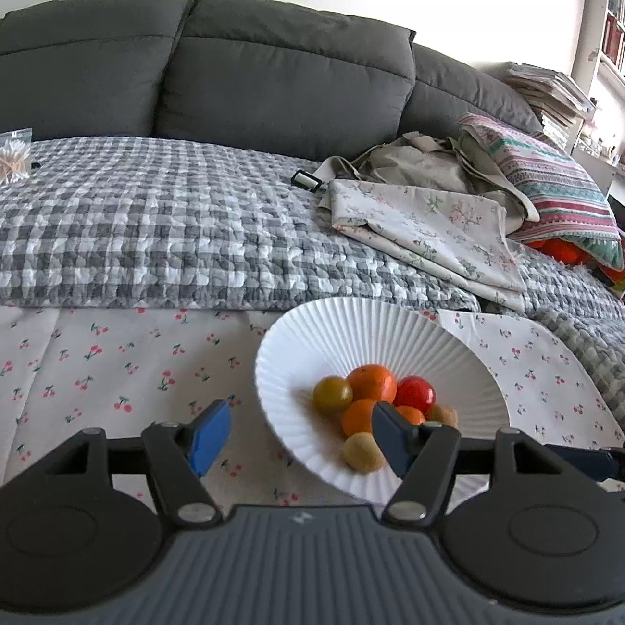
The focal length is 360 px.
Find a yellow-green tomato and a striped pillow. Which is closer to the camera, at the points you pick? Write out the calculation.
Yellow-green tomato: pixel (331, 395), depth ~ 24.9 cm
Striped pillow: pixel (574, 211), depth ~ 52.2 cm
Compare the depths: 24.9 < 52.2
Closer: yellow-green tomato
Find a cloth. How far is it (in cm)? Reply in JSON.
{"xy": [449, 235], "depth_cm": 51.8}
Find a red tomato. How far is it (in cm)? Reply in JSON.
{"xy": [414, 391], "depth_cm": 27.1}
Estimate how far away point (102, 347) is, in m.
0.28
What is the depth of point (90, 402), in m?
0.23
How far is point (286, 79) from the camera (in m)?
0.67
